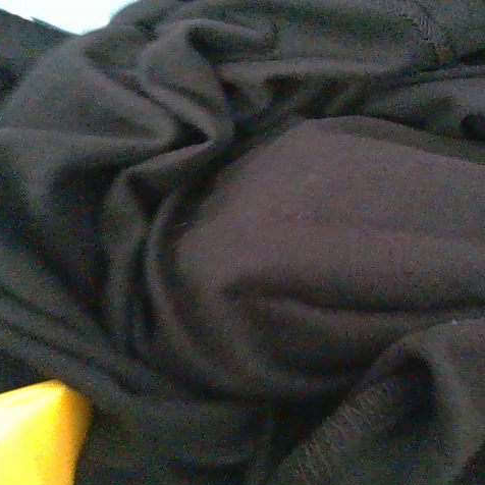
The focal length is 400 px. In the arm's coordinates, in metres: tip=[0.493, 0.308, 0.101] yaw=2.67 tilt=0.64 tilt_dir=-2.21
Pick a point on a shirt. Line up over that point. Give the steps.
Shirt: at (300, 234)
Where the gripper would land: (290, 397)
Offset right in the image ≈ 0.002 m
Offset up in the image ≈ 0.037 m
Image right, in the arm's axes = (cos(yaw), sin(yaw)) = (cos(2.67), sin(2.67)) = (-0.891, 0.454)
Image up, in the arm's axes = (-sin(yaw), cos(yaw)) = (-0.454, -0.891)
Move = offset right × image right + offset up × image up = 0.002 × (-0.891, 0.454) + 0.037 × (-0.454, -0.891) = (-0.019, -0.032) m
New position = tip + move = (0.493, 0.308) + (-0.019, -0.032) = (0.474, 0.276) m
Length of the move = √((-0.019)² + (-0.032)²) = 0.037 m
Lined up already (within 0.02 m)? 0.037 ≥ 0.02, so no
